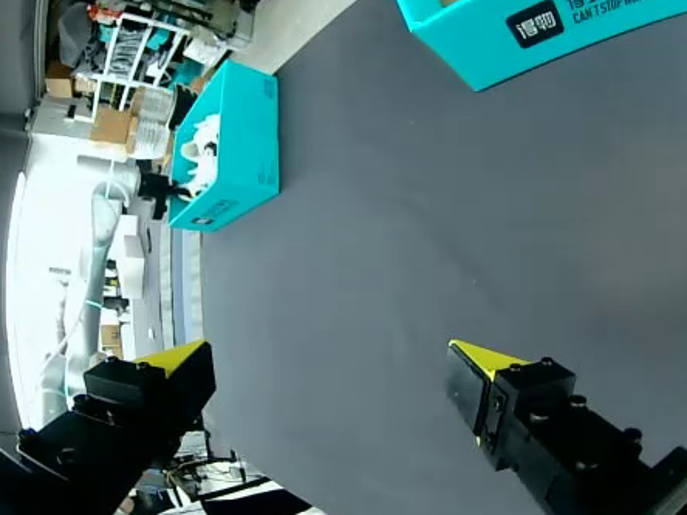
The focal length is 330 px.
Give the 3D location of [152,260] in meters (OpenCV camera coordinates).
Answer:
(-1.060, 0.037, 1.589)

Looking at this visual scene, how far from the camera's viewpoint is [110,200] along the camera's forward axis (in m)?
0.642

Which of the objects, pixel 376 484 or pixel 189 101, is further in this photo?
pixel 189 101

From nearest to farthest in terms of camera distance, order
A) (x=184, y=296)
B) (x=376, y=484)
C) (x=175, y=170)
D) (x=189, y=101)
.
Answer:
(x=376, y=484)
(x=175, y=170)
(x=184, y=296)
(x=189, y=101)

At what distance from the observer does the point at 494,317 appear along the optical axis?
1.066ft

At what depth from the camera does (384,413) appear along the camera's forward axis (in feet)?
1.395

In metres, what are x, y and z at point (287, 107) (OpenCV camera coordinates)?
(-0.119, -0.318, 0.631)

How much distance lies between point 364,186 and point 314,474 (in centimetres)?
53.8

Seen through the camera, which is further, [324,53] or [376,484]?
[324,53]

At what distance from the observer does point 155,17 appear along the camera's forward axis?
2.142 m

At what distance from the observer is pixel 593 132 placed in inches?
9.41

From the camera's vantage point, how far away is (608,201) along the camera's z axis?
0.234m

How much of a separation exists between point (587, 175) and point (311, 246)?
42.8 centimetres

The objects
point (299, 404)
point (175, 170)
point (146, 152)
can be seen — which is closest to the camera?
point (299, 404)

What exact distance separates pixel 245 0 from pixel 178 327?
3.375m

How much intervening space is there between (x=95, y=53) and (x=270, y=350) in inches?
150.44

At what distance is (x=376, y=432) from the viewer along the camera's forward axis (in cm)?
43.4

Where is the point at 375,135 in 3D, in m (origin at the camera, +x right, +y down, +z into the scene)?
(0.048, -0.179, 0.454)

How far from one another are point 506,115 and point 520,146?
4.2cm

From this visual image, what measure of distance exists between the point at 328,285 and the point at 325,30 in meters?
0.511

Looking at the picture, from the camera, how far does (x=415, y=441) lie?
384 millimetres

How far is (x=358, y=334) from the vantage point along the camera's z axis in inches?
18.47

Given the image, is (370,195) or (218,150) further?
(218,150)
